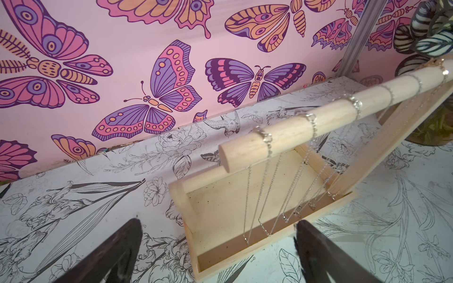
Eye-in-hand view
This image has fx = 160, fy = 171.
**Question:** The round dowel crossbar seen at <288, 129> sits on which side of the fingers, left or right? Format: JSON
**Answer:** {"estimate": "right"}

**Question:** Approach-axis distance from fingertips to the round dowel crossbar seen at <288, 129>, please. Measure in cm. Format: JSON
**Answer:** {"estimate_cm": 3.1}

